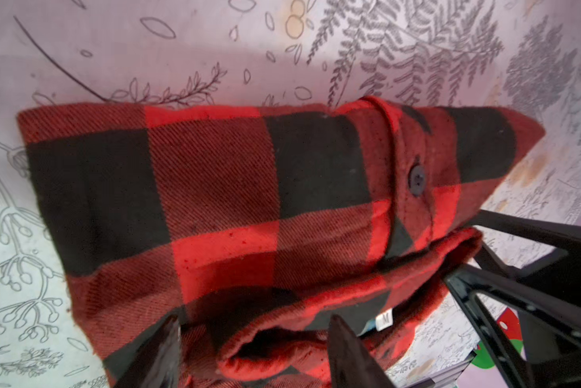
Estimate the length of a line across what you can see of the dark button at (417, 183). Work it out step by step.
Real size ≈ 1.3 cm
Edges: (417, 165), (417, 196)
Apparent size = 196 − 165 = 31 px
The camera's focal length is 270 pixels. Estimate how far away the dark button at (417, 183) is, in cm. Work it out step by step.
Distance from the camera = focal length × real size / apparent size = 270 × 1.3 / 31 = 11.3 cm
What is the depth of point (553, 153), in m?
0.31
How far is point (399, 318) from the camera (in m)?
0.15
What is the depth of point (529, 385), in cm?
14.3
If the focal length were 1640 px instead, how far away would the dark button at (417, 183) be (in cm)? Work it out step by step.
Distance from the camera = focal length × real size / apparent size = 1640 × 1.3 / 31 = 68.8 cm
